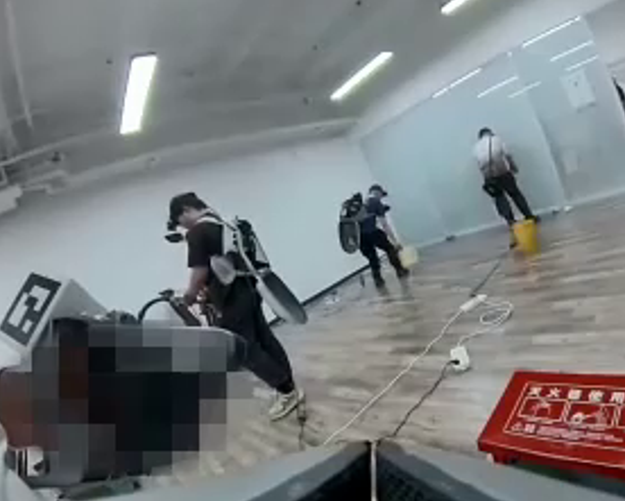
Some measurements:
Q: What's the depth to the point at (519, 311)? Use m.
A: 1.92 metres
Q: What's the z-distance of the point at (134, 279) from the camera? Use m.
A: 4.30 metres
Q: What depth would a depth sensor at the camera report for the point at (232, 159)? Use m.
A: 5.25 metres
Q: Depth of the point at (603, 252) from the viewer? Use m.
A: 2.06 metres
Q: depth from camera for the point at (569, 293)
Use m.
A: 1.79 metres
